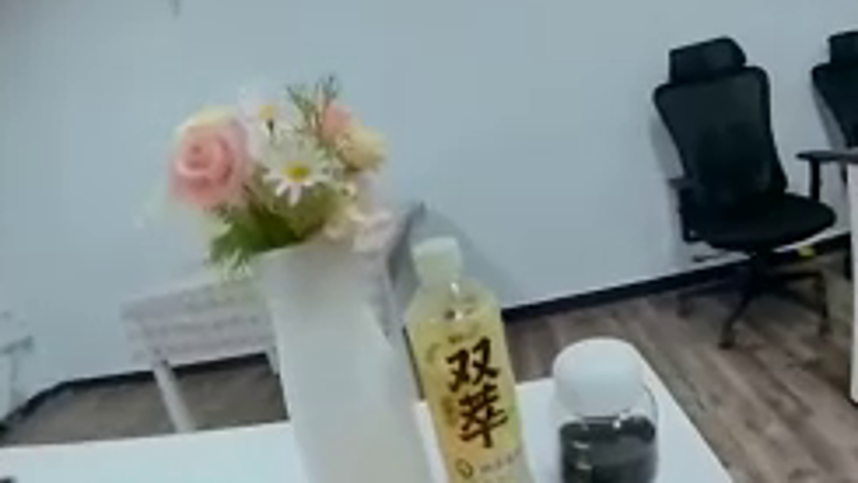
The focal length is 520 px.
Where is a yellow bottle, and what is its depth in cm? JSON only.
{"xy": [453, 323], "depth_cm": 31.1}
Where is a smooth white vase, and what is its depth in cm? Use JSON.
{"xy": [344, 379], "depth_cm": 33.6}
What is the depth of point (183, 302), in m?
1.652
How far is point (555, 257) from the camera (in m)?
2.339
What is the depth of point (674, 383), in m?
1.570
